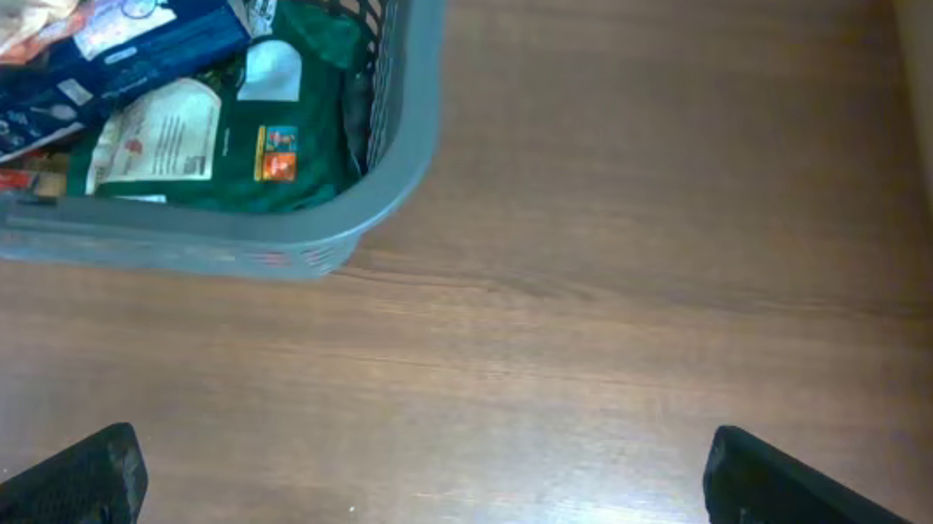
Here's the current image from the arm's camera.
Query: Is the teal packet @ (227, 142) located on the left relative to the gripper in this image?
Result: yes
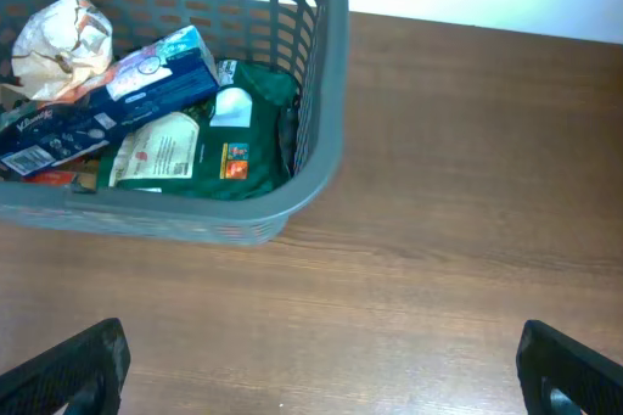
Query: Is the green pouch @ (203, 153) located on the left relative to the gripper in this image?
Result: yes
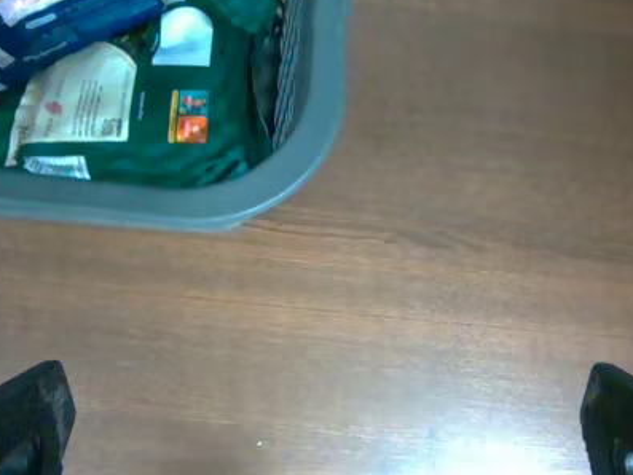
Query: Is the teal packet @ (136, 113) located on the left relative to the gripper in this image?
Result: yes
